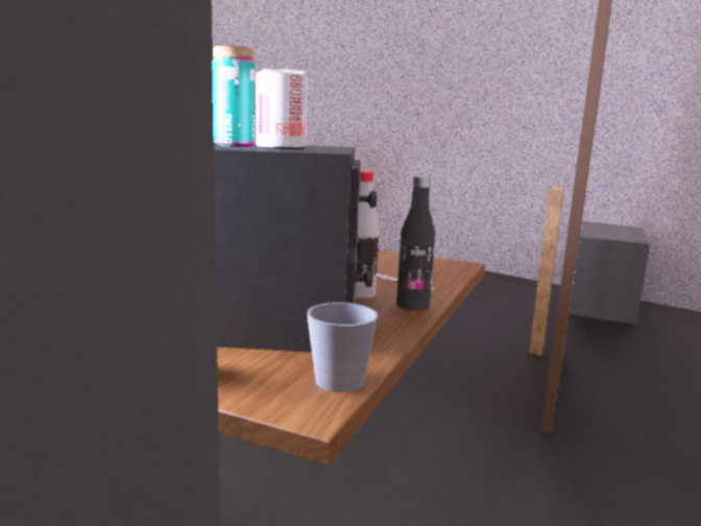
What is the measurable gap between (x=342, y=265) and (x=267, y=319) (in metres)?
0.13

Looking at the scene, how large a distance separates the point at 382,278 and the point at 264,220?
48.9cm

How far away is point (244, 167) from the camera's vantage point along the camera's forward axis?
72.7 cm

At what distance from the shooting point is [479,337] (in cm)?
267.5

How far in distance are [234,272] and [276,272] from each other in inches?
2.33

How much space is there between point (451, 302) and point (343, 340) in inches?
17.74

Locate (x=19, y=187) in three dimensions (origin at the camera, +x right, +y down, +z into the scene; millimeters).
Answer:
(-215, -49, 354)

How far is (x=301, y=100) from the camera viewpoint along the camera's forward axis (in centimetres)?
80.3

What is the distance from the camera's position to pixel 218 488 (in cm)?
36.3

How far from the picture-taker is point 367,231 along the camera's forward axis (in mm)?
1019

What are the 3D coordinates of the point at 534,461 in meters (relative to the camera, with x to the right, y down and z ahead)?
(0.544, 0.588, 1.683)

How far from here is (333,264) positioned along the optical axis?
0.75 m

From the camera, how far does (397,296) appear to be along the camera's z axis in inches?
39.47

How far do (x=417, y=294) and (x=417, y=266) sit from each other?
0.166 ft

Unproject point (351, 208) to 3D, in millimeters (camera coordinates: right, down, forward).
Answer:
(1, -74, 762)

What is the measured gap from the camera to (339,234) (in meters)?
0.74

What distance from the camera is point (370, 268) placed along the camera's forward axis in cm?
104.0

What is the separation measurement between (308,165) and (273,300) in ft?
0.62
